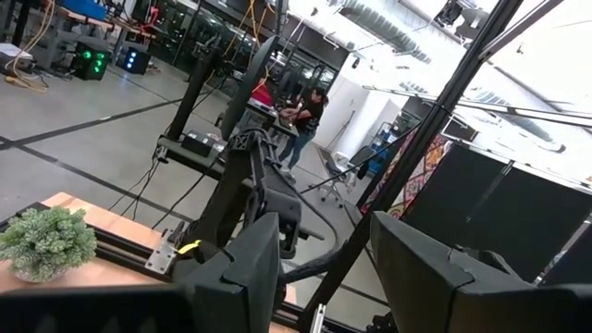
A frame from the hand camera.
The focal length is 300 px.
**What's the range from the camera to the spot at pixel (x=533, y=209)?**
Approximately 2.55m

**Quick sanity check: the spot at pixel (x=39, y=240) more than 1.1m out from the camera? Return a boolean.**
False

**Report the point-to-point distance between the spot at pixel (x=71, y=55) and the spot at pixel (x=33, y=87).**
Approximately 1.26m

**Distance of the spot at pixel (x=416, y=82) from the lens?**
Approximately 5.12m

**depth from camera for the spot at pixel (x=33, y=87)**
Approximately 3.30m

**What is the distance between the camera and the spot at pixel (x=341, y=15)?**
Approximately 4.57m

